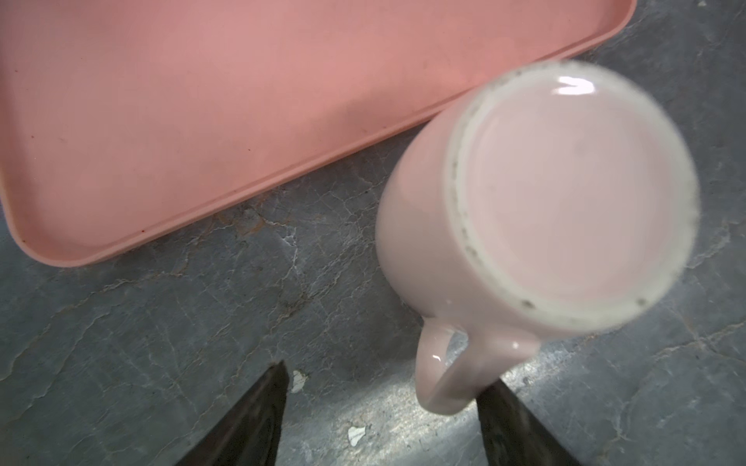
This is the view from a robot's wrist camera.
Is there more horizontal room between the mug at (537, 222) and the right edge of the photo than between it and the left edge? no
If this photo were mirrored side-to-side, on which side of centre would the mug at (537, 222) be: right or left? left
